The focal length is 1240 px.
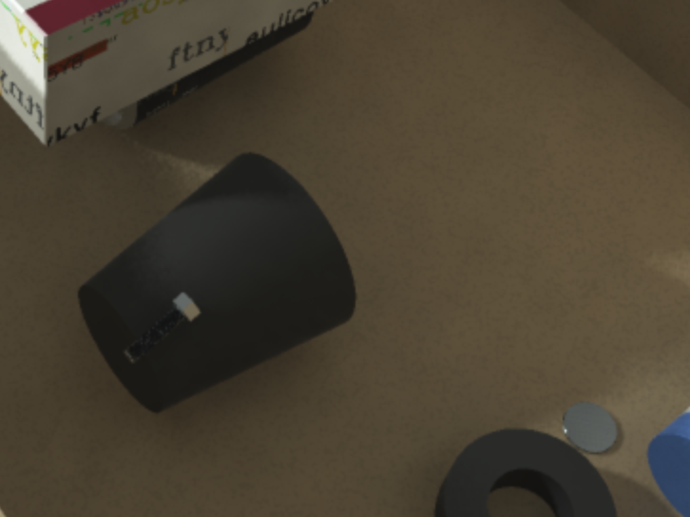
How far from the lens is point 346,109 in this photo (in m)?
0.586

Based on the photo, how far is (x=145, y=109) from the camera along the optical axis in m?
0.529

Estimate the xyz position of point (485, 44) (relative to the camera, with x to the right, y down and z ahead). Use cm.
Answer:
(7.0, -10.6, 61.9)

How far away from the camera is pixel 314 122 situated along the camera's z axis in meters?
0.580

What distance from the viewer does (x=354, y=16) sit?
618mm

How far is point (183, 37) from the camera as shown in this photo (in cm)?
45.8

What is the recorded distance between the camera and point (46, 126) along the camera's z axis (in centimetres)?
43.8

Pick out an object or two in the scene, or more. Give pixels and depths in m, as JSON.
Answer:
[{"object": "coin", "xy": [590, 428], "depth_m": 0.517}, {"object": "cup", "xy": [234, 278], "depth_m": 0.450}]

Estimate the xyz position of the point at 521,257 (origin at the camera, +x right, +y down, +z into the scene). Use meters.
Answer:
(0.077, -0.001, 0.557)

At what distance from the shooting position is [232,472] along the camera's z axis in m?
0.487

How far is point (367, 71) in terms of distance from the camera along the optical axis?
1.969ft
